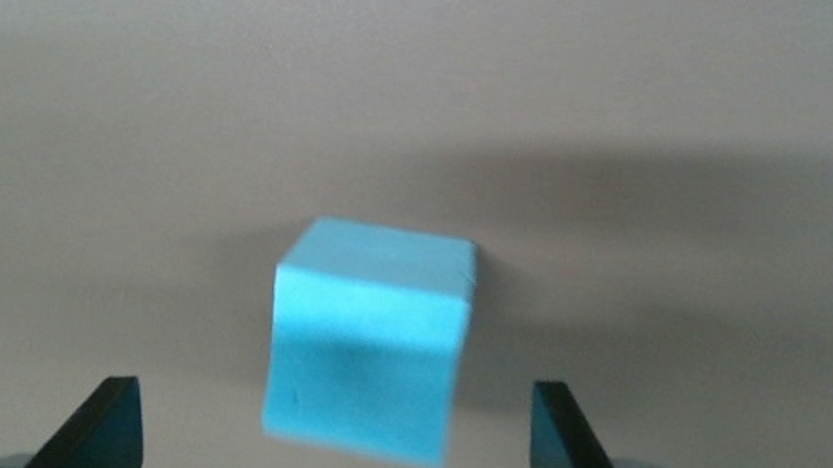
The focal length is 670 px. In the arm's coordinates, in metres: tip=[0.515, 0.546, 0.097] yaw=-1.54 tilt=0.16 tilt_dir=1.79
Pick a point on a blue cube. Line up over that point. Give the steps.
Blue cube: at (372, 298)
Where the gripper would land: (374, 323)
Offset right in the picture: about -0.001 m
Offset up in the picture: about 0.008 m
Picture right, in the arm's axes = (cos(yaw), sin(yaw)) = (cos(-1.54), sin(-1.54)) = (0.031, -1.000)
Picture up, in the arm's axes = (-sin(yaw), cos(yaw)) = (1.000, 0.031)
Move = offset right * picture right + offset up * picture up = -0.001 * (0.031, -1.000) + 0.008 * (1.000, 0.031) = (0.008, 0.001) m
New position = tip + move = (0.515, 0.546) + (0.008, 0.001) = (0.523, 0.547) m
Distance to move = sqrt(0.008^2 + 0.001^2) = 0.008 m
Lined up before moving (within 0.02 m)? 0.008 < 0.02, so yes
